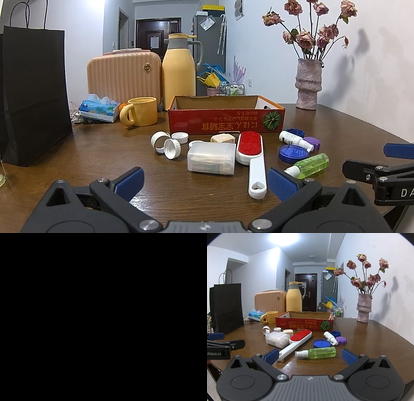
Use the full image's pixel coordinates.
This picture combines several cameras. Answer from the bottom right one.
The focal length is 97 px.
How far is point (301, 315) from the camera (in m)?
0.73
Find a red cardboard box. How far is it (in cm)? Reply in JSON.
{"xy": [304, 323], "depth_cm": 51.0}
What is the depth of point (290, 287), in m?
0.74
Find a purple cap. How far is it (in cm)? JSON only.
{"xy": [341, 341], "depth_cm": 37.6}
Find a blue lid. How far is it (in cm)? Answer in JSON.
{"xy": [321, 344], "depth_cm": 35.2}
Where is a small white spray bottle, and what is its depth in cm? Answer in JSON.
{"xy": [330, 337], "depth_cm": 39.2}
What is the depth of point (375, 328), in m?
0.57
